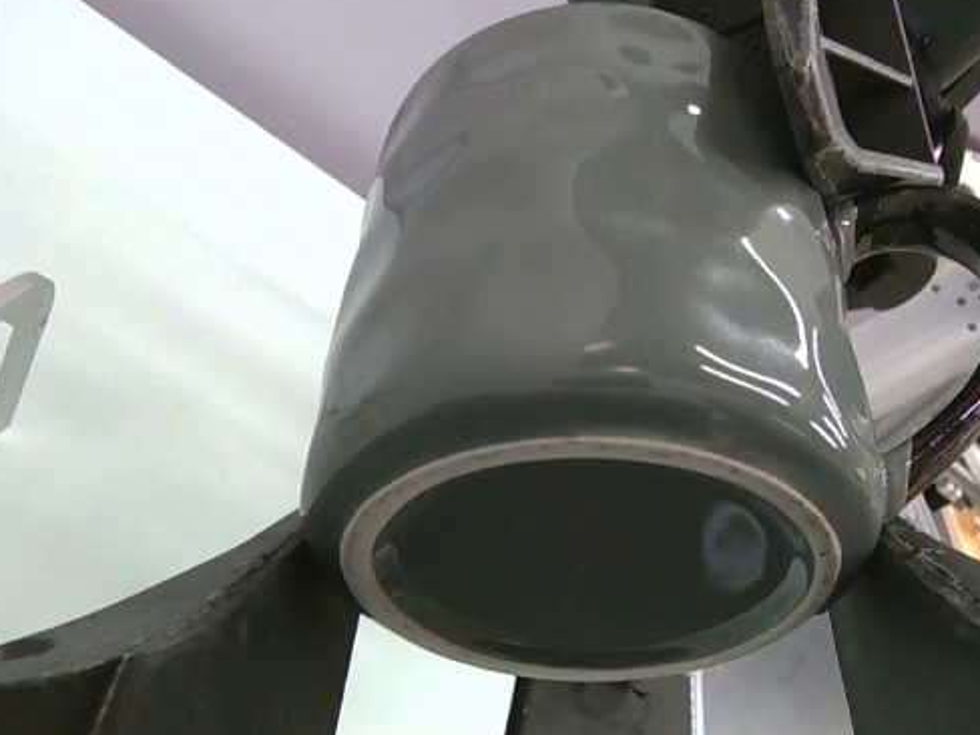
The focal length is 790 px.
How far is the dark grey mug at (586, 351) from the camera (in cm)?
11.8
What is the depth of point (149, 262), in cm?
47.7
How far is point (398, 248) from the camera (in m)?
0.110
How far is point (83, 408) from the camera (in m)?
0.380
